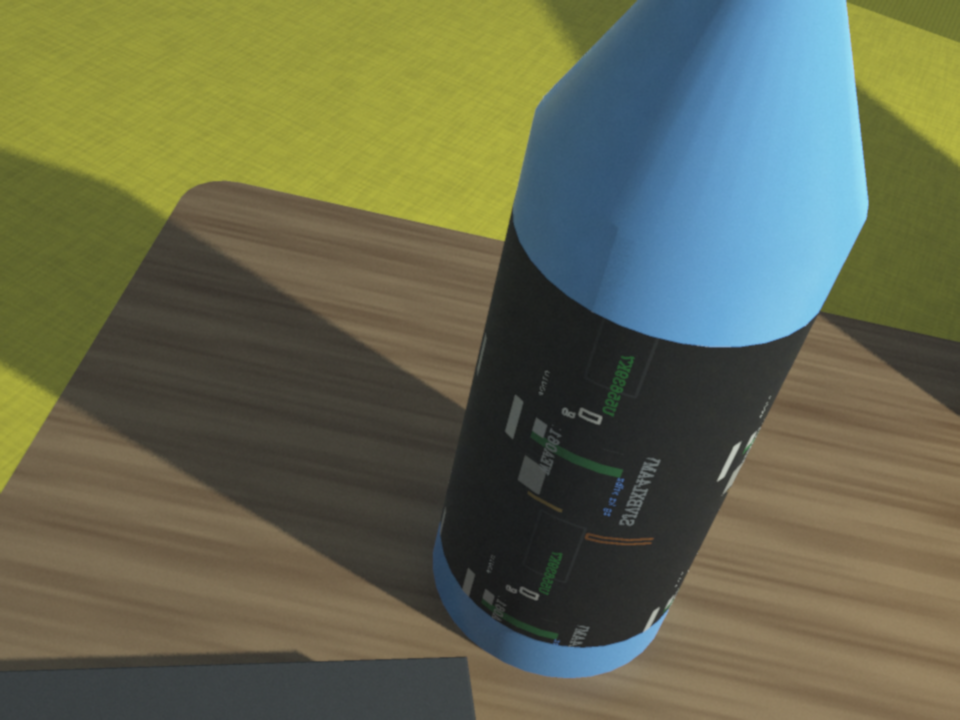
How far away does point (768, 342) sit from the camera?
0.211 metres

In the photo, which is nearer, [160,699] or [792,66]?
[792,66]

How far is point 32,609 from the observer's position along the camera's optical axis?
27.7 cm

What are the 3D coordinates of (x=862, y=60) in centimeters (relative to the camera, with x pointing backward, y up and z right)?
(-59.6, 16.3, 20.9)

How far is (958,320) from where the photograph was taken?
1.430ft

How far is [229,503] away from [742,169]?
7.26 inches

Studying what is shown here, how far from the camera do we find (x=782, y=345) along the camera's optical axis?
215 mm

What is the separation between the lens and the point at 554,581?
261 mm

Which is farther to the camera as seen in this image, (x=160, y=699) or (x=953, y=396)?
(x=953, y=396)

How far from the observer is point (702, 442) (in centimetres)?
22.8

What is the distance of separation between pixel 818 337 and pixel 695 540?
17.6 centimetres

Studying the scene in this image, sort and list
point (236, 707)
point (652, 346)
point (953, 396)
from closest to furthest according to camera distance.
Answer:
1. point (652, 346)
2. point (236, 707)
3. point (953, 396)

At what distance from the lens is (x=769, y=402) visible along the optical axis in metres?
0.234

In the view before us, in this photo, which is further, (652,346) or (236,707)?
(236,707)

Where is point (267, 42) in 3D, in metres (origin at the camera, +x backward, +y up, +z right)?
(-0.502, 0.146, -0.098)

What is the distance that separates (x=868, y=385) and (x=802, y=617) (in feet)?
0.375

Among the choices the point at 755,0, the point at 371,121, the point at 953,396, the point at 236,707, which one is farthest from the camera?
the point at 371,121

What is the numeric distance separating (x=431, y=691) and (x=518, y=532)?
0.136 feet

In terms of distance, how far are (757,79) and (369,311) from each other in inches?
8.49

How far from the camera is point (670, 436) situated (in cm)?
22.4

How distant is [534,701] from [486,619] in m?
0.024

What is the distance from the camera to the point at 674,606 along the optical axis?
31.1cm

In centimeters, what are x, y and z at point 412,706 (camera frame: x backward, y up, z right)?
(-23.5, -7.4, -1.4)
